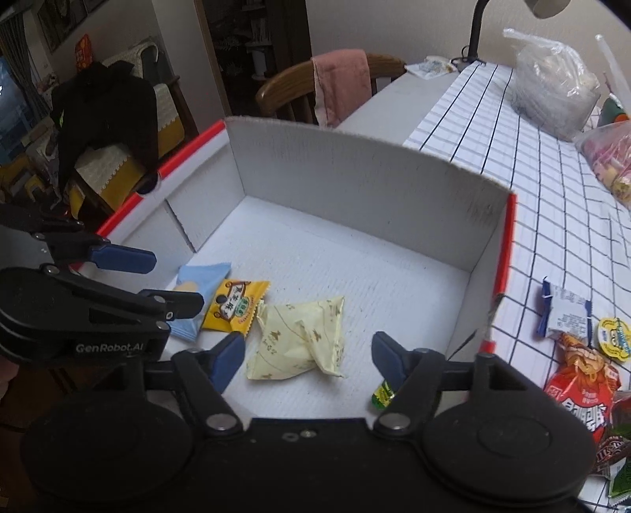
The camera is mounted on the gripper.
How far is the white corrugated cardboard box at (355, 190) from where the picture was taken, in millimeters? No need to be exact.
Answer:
~255 mm
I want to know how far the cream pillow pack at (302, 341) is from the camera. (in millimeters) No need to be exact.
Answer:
~193 mm
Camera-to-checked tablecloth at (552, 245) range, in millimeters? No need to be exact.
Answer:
~259 mm
